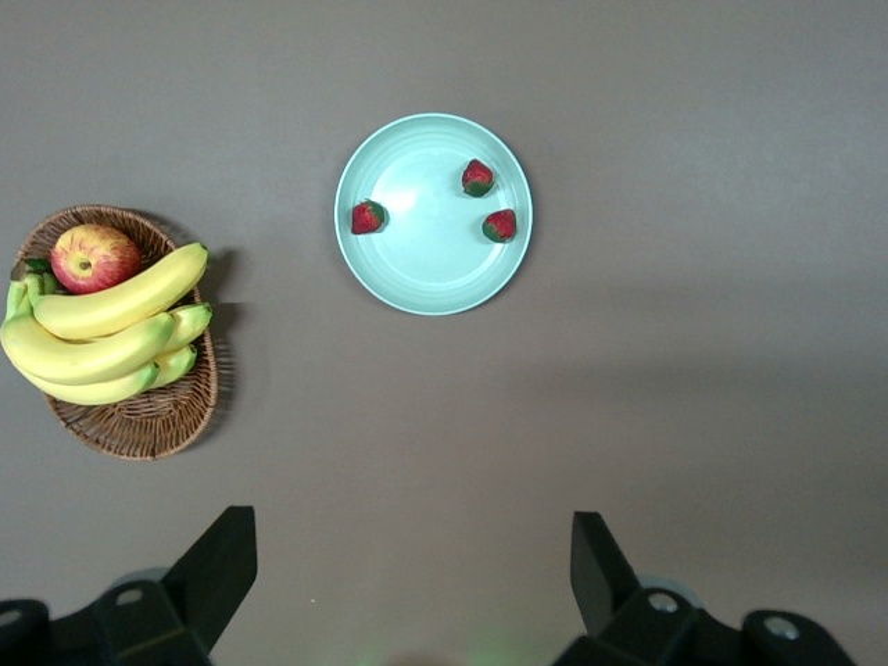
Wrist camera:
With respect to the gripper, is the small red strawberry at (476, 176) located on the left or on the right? right
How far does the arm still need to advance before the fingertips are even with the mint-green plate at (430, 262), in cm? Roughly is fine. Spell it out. forty-one centimetres
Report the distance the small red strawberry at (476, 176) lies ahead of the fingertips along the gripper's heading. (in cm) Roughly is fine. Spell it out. thirty-seven centimetres
